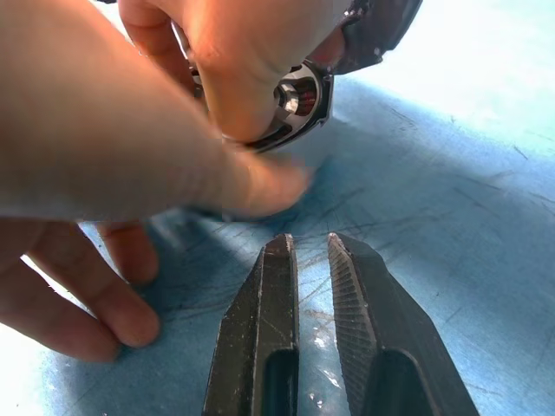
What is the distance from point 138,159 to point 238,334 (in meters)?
0.04

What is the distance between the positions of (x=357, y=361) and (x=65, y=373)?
104 millimetres

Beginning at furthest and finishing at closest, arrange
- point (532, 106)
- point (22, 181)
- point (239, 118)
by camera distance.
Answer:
point (532, 106) > point (239, 118) > point (22, 181)

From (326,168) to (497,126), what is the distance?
98 millimetres

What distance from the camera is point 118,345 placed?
118mm

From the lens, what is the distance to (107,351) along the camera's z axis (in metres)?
0.11

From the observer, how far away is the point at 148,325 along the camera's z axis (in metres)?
0.12

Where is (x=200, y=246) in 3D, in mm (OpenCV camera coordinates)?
(-31, 17, 146)

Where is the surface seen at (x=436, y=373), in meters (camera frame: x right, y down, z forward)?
(0.027, 0.028, 0.056)

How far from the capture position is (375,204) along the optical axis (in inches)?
6.10

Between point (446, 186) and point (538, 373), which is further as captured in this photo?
point (446, 186)

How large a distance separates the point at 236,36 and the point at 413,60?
0.19 meters

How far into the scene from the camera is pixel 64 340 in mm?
97

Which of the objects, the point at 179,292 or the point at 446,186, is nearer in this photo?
the point at 179,292

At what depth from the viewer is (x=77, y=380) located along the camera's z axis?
4.56 inches

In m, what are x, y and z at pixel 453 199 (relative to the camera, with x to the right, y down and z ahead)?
(0.082, -0.004, 0.155)

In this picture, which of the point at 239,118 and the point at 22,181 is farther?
the point at 239,118

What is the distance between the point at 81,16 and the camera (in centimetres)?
6.5

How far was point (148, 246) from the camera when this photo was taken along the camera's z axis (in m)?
0.13

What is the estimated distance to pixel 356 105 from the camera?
19.9 cm

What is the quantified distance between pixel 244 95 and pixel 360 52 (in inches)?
2.57

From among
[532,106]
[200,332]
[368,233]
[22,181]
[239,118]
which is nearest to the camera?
[22,181]

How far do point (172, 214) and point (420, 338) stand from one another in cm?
12.3
